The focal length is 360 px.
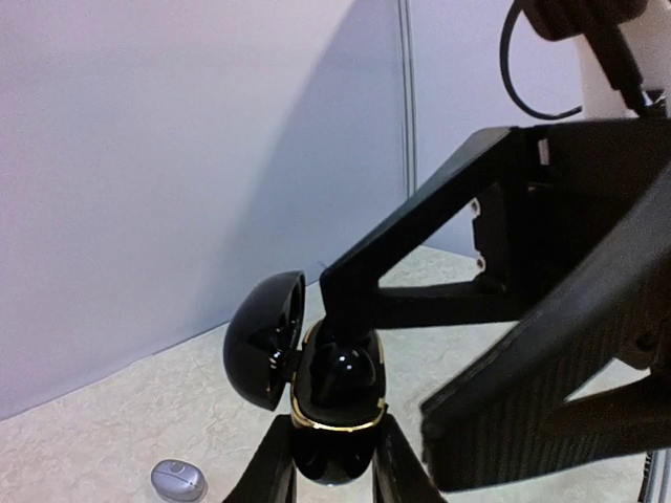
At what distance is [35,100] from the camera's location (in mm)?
360

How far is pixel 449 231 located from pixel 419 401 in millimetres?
631

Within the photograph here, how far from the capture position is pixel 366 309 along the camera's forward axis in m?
0.09

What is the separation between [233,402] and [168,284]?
0.25 meters

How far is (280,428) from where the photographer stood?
8.3 cm

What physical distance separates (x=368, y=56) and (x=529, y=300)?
2.826ft

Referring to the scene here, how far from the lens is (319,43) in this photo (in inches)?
27.53

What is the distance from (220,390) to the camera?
47.9cm

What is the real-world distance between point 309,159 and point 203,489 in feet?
2.10

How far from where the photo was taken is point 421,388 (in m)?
0.46

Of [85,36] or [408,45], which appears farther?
[408,45]

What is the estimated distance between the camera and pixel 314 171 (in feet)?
2.52

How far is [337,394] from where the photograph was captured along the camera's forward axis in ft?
0.23

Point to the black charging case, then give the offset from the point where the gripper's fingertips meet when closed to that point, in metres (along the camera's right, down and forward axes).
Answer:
(333, 419), offset (0.000, -0.017, -0.025)

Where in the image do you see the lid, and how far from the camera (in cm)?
(262, 335), 7.8 cm

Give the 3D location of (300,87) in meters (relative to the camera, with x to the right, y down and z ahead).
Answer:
(-0.067, -0.333, 0.694)

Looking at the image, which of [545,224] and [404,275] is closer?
[545,224]

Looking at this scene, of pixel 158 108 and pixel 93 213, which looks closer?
pixel 93 213

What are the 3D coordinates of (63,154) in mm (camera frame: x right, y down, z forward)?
(-398, -137, 413)
